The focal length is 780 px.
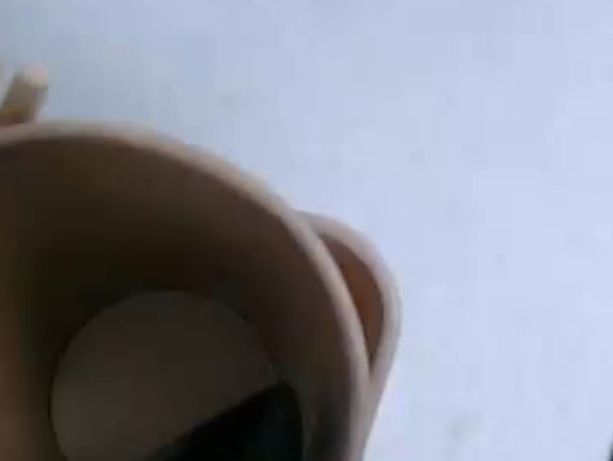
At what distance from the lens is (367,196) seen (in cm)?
30.5

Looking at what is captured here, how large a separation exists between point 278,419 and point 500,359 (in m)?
0.19

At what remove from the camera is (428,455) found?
289mm

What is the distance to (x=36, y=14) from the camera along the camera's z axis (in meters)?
0.31

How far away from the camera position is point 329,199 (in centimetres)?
30.3

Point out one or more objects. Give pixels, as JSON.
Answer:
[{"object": "brown paper cup", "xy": [67, 419]}]

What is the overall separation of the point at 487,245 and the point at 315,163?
0.245ft

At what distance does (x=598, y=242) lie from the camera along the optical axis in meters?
0.31

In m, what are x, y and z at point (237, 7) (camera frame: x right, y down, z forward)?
(-0.028, -0.089, 0.318)

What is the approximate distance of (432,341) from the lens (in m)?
0.30

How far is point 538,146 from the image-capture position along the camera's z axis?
314 mm

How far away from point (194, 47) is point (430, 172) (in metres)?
0.11

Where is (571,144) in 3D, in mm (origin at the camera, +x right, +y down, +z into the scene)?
(106, -34, 315)

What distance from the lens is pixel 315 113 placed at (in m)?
0.31

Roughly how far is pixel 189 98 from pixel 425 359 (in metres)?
0.14
